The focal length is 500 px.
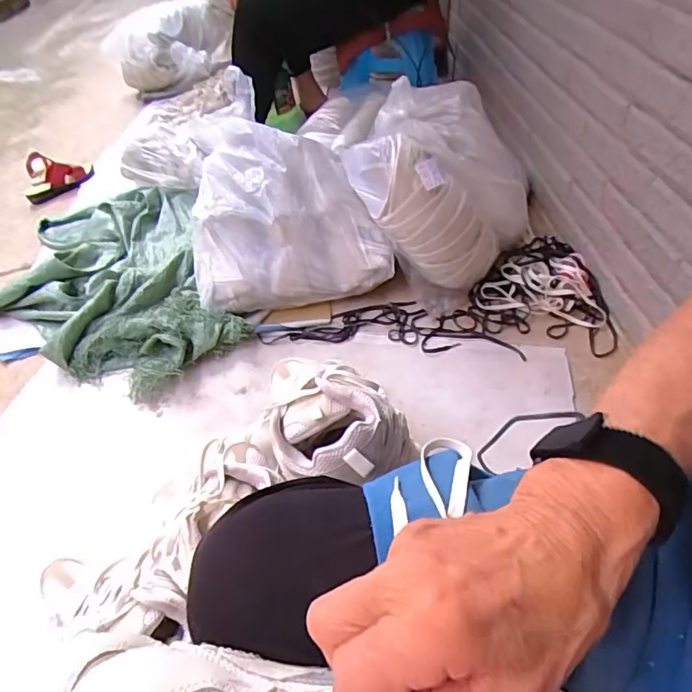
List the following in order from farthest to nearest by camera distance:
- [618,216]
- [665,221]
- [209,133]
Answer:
[209,133]
[618,216]
[665,221]

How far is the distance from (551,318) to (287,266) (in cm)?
53.3

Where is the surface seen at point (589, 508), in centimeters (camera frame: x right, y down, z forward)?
(9.8, 6.5, 20.3)

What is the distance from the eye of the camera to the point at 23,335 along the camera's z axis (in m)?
1.159

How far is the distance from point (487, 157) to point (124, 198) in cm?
102.7

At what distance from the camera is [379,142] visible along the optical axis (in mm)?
973

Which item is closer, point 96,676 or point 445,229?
point 96,676

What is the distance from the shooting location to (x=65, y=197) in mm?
1707

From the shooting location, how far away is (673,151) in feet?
2.396

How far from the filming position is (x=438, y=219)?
0.942 meters

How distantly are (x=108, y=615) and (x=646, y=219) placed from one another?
3.023 feet

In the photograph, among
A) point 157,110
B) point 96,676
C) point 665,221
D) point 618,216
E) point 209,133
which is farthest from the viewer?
point 157,110

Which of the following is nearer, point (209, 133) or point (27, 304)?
point (27, 304)

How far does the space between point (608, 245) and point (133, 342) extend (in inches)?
37.00

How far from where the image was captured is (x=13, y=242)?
1.513 meters

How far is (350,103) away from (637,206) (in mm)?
857

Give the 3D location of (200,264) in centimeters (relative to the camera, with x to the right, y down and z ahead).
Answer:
(-30.9, -17.4, 107.0)

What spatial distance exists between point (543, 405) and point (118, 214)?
1194 mm

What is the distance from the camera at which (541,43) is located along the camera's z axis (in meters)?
1.160

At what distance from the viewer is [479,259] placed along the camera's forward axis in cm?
99.5

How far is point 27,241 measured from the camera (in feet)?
4.892

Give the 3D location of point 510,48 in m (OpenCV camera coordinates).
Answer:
(0.456, -0.822, 1.392)

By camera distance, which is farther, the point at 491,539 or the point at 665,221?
the point at 665,221
